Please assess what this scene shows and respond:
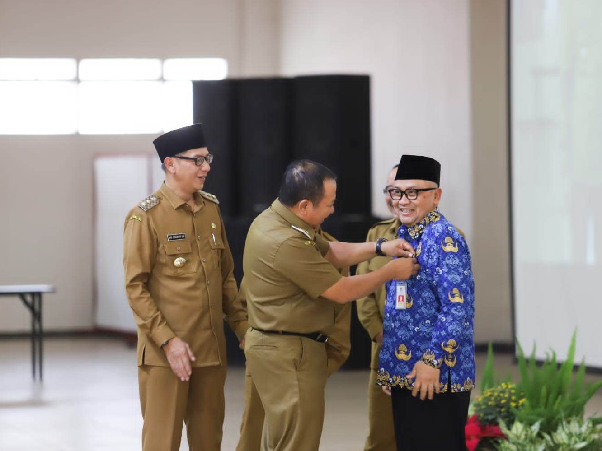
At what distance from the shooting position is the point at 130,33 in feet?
68.5

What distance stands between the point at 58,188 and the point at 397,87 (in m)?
5.20

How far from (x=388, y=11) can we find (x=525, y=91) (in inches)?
162

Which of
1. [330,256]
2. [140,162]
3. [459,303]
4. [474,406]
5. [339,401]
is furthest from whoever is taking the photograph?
[140,162]

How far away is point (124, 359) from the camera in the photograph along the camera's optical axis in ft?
56.9

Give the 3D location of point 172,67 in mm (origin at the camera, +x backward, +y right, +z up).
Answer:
(-21109, -1642, 2033)

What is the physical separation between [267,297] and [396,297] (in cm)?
50

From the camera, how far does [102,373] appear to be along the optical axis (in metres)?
15.6

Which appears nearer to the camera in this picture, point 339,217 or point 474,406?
point 474,406

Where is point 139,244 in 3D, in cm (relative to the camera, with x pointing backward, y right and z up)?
(-658, -64, -8)

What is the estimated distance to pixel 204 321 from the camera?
269 inches

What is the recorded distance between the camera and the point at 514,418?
7.97 metres

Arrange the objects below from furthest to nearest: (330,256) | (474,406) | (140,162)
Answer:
(140,162) → (474,406) → (330,256)

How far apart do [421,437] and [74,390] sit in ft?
27.3

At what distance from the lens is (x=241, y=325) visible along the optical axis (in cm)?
718

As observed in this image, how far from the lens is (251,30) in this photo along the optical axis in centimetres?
2150

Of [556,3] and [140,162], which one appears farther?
[140,162]

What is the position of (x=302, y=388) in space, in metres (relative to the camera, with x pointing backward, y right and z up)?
(-6.11, 0.01, -0.61)

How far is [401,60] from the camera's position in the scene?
691 inches

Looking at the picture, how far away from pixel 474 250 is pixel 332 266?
1116 cm

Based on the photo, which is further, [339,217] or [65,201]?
[65,201]

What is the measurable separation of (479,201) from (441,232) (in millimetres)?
11509

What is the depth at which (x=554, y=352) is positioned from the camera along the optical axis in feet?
24.5
